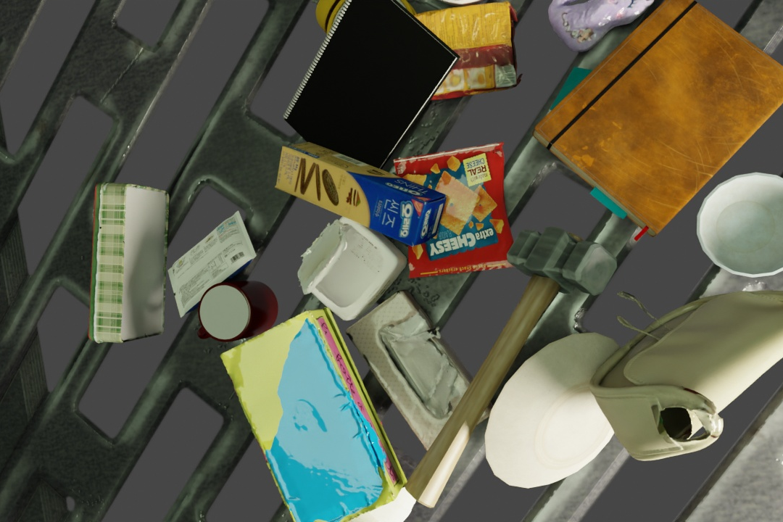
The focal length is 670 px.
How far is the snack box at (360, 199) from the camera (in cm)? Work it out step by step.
Opposite edges: (279, 159), (439, 224)
Actual span ~ 20.4 cm
Span in pixels = sqrt((439 - 279)**2 + (224 - 159)**2) = 173 px
Depth = focal length * actual span / span in pixels = 670 * 20.4 / 173 = 79.0 cm
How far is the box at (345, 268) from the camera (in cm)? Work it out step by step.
Opposite edges: (379, 233), (321, 302)
Actual span ~ 10.6 cm
Span in pixels = sqrt((379 - 321)**2 + (302 - 233)**2) = 90 px
Depth = focal length * actual span / span in pixels = 670 * 10.6 / 90 = 78.9 cm
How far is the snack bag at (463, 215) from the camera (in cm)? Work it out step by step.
Opposite edges: (446, 151), (462, 273)
Actual span ~ 14.5 cm
Span in pixels = sqrt((462 - 446)**2 + (273 - 151)**2) = 123 px
Depth = focal length * actual span / span in pixels = 670 * 14.5 / 123 = 79.0 cm
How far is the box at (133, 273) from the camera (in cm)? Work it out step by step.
Opposite edges: (132, 184), (125, 341)
Actual span ~ 20.8 cm
Span in pixels = sqrt((132 - 125)**2 + (341 - 184)**2) = 157 px
Depth = focal length * actual span / span in pixels = 670 * 20.8 / 157 = 88.8 cm
